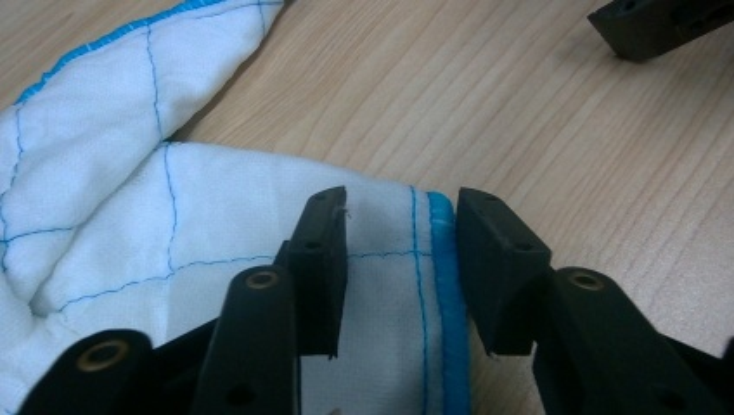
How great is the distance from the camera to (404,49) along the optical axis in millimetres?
145

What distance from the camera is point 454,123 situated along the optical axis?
0.421 ft

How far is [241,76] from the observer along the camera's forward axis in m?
0.154

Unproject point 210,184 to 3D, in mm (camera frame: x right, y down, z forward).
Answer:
(-52, -8, 125)

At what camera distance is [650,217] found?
0.106 metres

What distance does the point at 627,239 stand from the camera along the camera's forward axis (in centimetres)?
10.4

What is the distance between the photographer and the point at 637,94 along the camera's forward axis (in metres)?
0.121

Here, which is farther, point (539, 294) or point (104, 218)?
point (104, 218)

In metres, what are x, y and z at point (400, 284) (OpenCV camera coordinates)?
(0.008, 0.019, 0.093)

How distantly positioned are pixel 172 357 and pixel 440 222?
6.6 centimetres

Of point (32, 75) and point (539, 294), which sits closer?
point (539, 294)

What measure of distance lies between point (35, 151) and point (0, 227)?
0.091ft

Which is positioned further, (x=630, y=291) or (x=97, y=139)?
(x=97, y=139)

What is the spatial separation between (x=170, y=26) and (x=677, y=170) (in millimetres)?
189

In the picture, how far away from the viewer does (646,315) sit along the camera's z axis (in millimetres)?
96

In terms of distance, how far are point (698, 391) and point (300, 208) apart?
0.281ft

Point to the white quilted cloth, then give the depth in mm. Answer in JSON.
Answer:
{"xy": [175, 215], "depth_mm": 123}

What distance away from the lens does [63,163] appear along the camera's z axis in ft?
0.387
